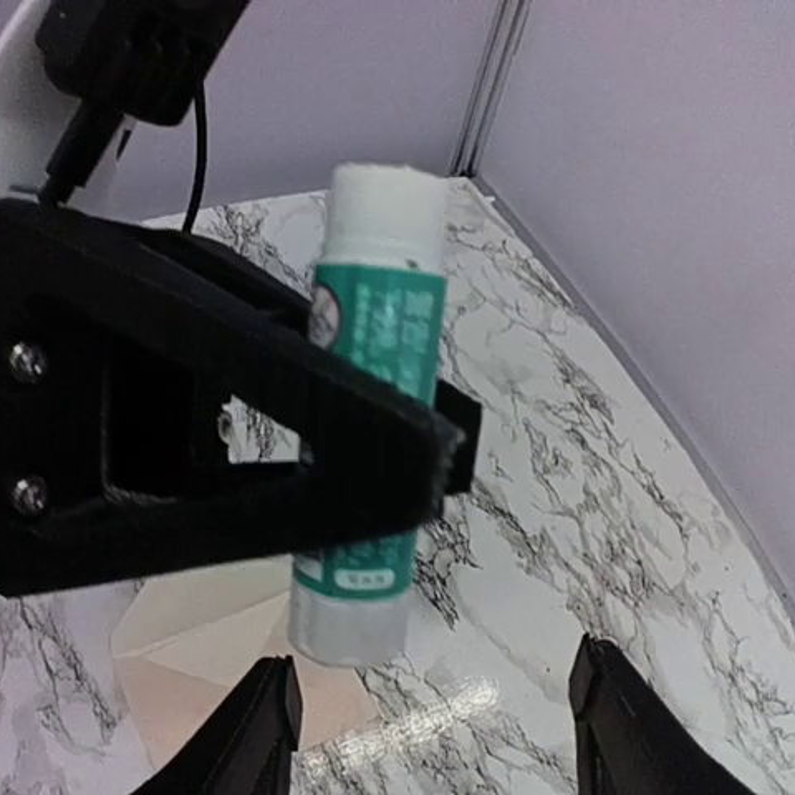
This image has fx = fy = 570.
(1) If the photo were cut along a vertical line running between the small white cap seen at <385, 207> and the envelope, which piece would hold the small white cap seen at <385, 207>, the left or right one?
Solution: right
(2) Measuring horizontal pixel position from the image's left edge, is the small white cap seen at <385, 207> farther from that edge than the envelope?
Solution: yes
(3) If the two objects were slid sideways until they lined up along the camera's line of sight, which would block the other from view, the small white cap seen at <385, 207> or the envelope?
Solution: the small white cap
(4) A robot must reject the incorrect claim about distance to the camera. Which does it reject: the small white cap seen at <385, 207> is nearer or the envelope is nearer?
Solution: the envelope is nearer
